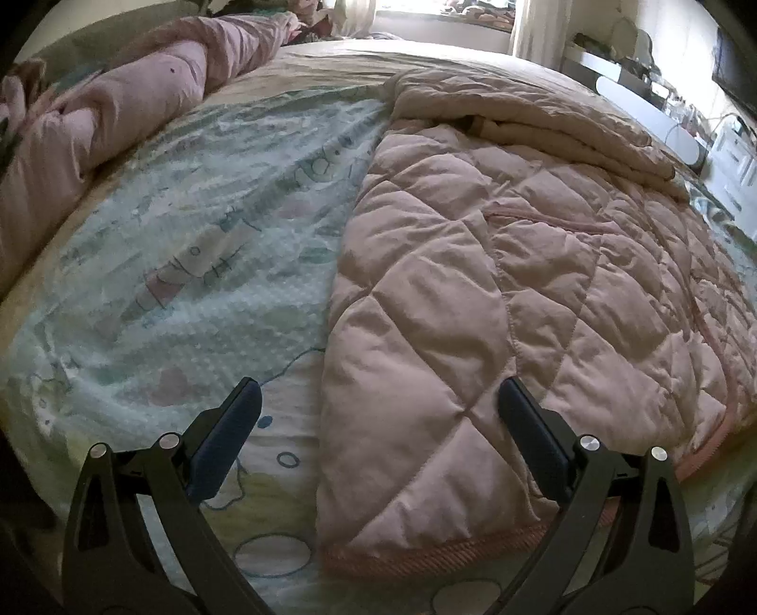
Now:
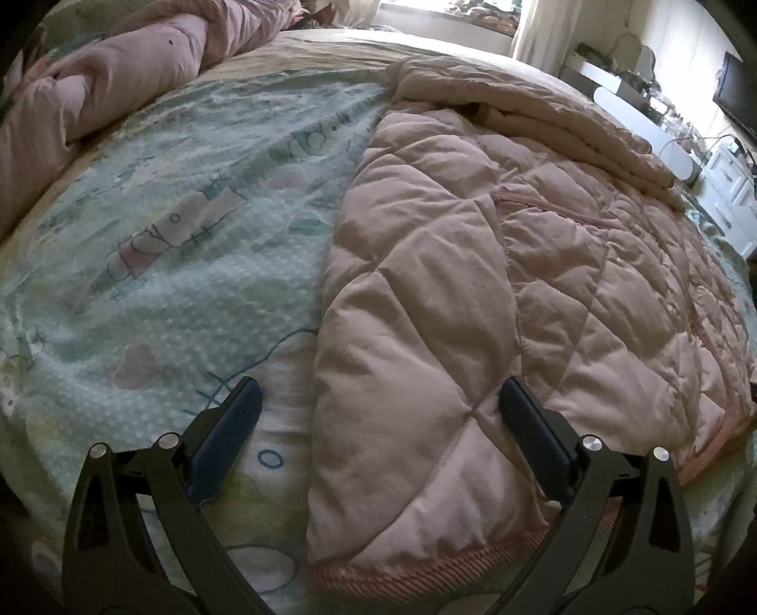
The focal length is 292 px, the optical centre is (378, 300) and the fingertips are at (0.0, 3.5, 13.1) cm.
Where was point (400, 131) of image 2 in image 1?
[395, 156]
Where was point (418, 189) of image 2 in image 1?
[410, 217]
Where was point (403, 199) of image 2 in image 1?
[396, 227]
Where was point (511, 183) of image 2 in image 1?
[503, 197]
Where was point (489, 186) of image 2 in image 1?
[481, 202]
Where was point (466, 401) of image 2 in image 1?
[458, 402]
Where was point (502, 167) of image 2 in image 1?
[494, 181]
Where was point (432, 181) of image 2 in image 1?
[424, 205]
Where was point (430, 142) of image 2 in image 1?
[424, 165]
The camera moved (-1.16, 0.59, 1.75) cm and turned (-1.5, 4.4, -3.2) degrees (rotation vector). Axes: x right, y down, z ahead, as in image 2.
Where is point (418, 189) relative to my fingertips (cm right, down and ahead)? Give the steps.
Match in image 1: (410, 217)
Lens distortion: small
Corrected for the turn = (410, 217) rotated by (1.5, -4.4, 3.2) degrees = (392, 211)
Shift in x = 392 - 418 = -26 px
Pixels from centre = 392 - 378 = 14 px
Depth = (focal length * move right - pixels from centre * move ahead) / shift = (292 * (-1.16) - 14 * 1.75) / (-26) = (-338.72 - 24.5) / (-26) = -363.22 / (-26) = 14.0 cm
Right of the camera ≈ 2.1 cm
Down from the camera ≈ -5.6 cm
From the fingertips = (right, down, depth) - fingertips = (2.1, -5.6, 14.0) - (0.0, 3.5, 13.1) = (2.1, -9.1, 0.9) cm
Would closing now pinch that exact spot? no
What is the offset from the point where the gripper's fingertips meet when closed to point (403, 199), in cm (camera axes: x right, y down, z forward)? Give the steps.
Match in image 1: (396, 227)
Lens distortion: small
Corrected for the turn = (396, 227) rotated by (1.5, -4.4, 3.2) degrees = (378, 220)
Shift in x = 378 - 403 = -25 px
Pixels from centre = 378 - 378 = 0 px
Depth = (focal length * move right - pixels from centre * move ahead) / shift = (292 * (-1.16) - 0 * 1.75) / (-25) = (-338.72 - 0) / (-25) = -338.72 / (-25) = 13.5 cm
Right of the camera ≈ 1.2 cm
Down from the camera ≈ -4.9 cm
From the fingertips = (right, down, depth) - fingertips = (1.2, -4.9, 13.5) - (0.0, 3.5, 13.1) = (1.2, -8.4, 0.4) cm
Would closing now pinch that exact spot? no
